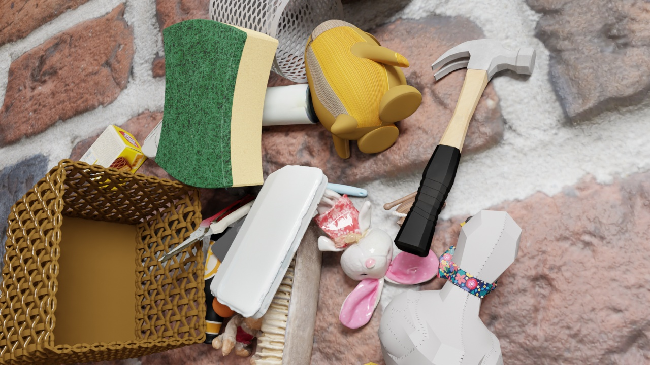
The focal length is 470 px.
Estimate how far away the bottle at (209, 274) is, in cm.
74.5
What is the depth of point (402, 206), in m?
0.63
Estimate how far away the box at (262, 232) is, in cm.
64.2
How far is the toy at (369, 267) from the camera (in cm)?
64.6
